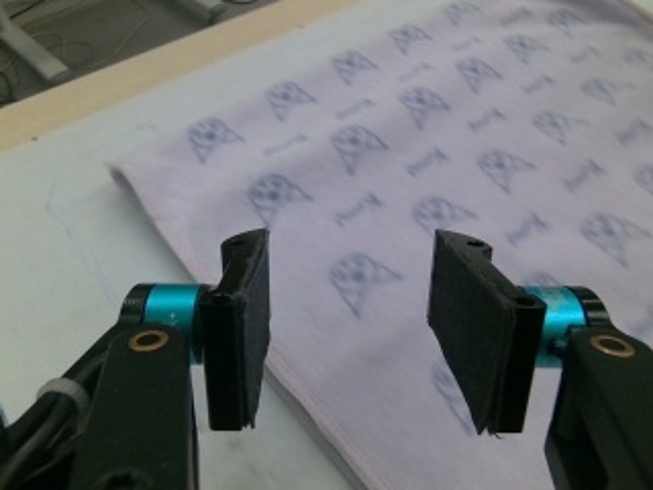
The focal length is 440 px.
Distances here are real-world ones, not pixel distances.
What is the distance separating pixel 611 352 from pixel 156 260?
0.180 m

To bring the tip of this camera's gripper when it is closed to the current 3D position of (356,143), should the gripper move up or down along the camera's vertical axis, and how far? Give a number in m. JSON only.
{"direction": "up", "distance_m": 0.065}

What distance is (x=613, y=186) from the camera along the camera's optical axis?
24.3 cm

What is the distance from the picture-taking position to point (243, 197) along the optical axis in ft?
0.743

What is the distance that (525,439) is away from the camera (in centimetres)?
16.2

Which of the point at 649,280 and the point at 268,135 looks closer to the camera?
the point at 649,280

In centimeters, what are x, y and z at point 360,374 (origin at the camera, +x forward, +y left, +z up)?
(17.3, -1.3, -5.0)

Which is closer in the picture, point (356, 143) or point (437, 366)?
point (437, 366)

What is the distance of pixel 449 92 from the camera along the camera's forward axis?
0.944 feet

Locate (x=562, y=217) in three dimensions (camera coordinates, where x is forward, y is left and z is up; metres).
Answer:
(0.228, -0.119, 0.014)

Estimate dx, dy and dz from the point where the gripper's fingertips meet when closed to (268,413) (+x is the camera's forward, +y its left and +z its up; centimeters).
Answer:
(4.9, 2.7, -5.5)

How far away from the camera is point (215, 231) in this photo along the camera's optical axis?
21.2 cm

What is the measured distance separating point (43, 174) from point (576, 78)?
1.109 feet

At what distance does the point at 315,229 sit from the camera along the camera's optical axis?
0.705ft

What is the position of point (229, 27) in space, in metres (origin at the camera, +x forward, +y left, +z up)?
(0.329, 0.073, 0.163)

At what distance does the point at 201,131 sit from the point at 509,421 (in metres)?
0.228

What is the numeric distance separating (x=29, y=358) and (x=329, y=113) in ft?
0.654

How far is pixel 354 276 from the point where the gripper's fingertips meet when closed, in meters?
0.087

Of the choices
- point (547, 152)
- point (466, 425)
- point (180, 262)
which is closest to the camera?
point (466, 425)

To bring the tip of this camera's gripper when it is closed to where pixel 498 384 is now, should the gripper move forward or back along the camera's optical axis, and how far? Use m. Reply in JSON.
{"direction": "back", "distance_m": 0.037}

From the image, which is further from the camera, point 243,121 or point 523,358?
point 243,121

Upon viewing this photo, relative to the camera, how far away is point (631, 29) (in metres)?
0.351

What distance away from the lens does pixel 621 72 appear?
12.32 inches

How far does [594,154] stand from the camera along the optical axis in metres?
0.259

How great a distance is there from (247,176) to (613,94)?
24.5 centimetres

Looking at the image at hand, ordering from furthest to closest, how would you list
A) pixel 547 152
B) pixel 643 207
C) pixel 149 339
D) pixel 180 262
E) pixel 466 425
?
pixel 547 152
pixel 643 207
pixel 180 262
pixel 466 425
pixel 149 339

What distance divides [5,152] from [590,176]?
0.326 metres
